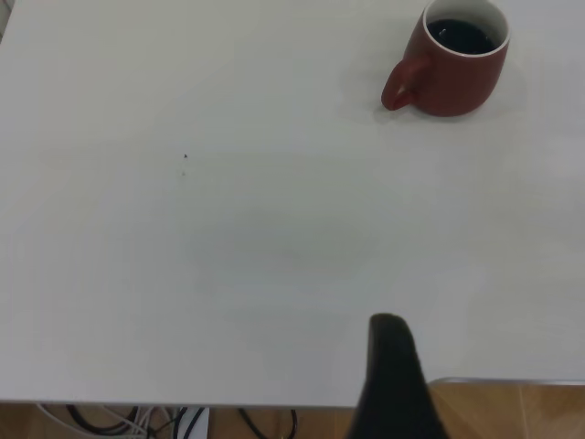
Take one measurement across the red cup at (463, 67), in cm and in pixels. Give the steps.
Actual size ≈ 9.2 cm
Opposite edges: (409, 40), (496, 84)
Size in pixels = √((496 − 409)² + (84 − 40)²) = 97 px
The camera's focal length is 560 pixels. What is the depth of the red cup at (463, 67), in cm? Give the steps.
Distance = focal length × actual size / size in pixels = 560 × 9.2 / 97 = 53.1 cm
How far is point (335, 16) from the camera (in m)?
0.63
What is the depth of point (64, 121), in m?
0.57
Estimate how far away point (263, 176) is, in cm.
54.3
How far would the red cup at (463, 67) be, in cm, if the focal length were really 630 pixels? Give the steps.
Distance = focal length × actual size / size in pixels = 630 × 9.2 / 97 = 59.8 cm
